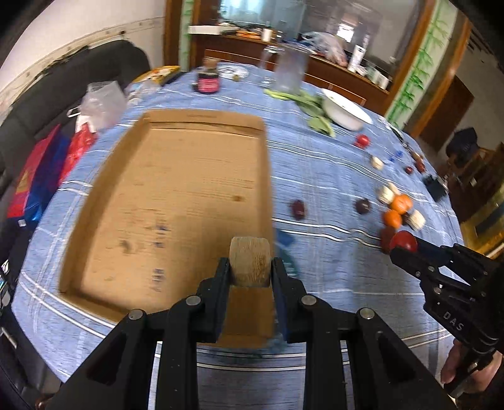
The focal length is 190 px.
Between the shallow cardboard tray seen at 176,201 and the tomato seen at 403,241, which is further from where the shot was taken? The shallow cardboard tray
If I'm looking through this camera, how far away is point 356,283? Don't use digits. Twenty centimetres
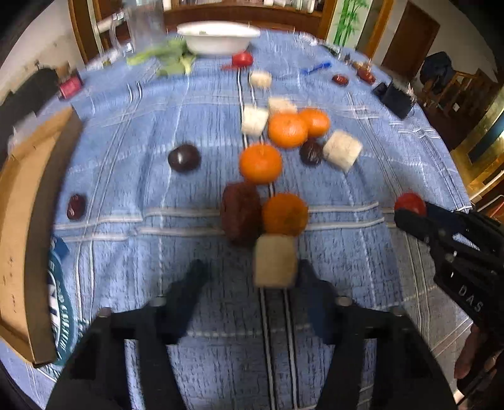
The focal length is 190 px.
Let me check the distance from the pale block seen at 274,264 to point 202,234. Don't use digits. Six centimetres
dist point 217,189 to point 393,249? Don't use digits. Sixteen centimetres
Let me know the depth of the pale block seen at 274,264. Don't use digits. Eleven centimetres
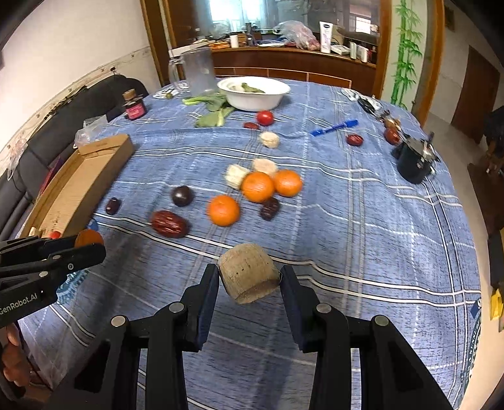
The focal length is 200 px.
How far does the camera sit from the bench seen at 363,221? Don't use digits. Twenty-one centimetres
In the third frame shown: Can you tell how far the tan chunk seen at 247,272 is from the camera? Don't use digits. Eleven centimetres
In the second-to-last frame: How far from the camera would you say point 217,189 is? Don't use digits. Fifteen centimetres
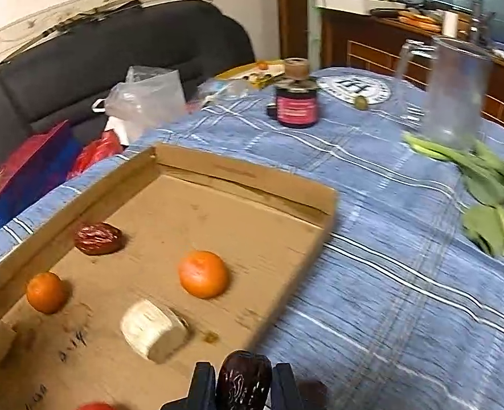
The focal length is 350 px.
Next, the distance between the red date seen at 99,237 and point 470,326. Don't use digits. Thirty centimetres
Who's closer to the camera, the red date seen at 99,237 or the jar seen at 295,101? The red date
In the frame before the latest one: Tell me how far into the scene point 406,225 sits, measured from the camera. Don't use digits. Nineteen centimetres
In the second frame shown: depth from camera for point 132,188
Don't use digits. Fourteen centimetres
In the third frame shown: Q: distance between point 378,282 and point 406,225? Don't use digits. Nine centimetres
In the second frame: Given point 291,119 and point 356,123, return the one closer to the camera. Point 291,119
